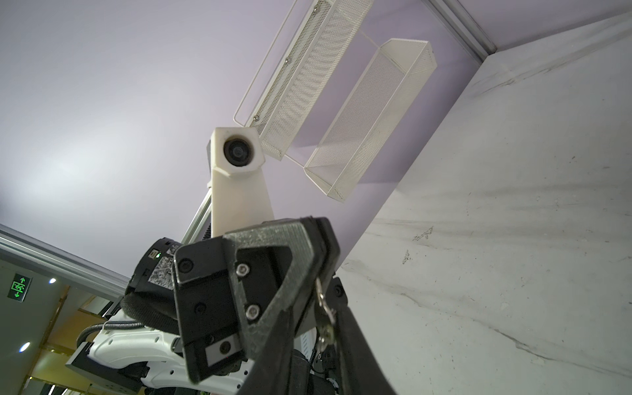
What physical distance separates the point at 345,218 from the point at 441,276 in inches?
12.38

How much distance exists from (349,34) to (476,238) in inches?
15.76

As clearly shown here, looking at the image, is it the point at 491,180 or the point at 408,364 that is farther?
the point at 491,180

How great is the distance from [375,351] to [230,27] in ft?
2.21

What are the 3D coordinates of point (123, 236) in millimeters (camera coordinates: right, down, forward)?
(-498, 112, 585)

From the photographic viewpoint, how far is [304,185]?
0.60 m

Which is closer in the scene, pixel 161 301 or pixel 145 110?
pixel 161 301

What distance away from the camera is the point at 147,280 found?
0.18 meters

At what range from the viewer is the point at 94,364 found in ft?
0.99

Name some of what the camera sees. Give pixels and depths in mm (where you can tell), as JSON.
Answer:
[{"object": "sticker", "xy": [161, 273], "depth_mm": 186}, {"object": "green exit sign", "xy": [20, 287]}]

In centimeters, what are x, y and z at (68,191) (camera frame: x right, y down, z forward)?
(-59.3, 0.0, 53.8)

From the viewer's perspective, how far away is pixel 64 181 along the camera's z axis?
0.53 m

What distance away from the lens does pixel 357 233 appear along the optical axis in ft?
2.18

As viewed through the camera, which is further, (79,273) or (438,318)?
(79,273)

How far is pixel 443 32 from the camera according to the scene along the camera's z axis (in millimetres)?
549

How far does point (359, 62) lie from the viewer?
1.736ft

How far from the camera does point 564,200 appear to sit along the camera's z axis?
0.897ft

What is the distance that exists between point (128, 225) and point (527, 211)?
82.2 centimetres
